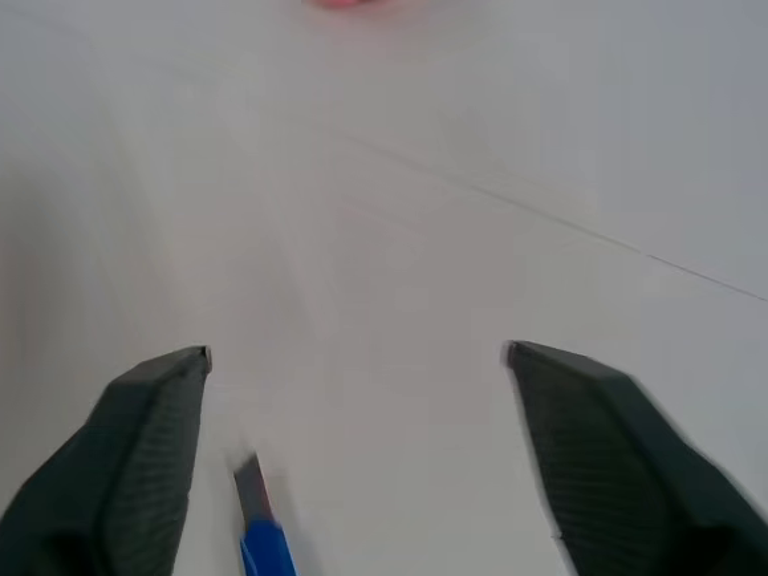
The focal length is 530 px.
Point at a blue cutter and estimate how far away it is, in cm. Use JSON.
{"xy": [265, 564], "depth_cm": 13.4}
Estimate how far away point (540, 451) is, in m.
0.090
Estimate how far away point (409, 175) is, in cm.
21.0
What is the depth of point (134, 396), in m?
0.072
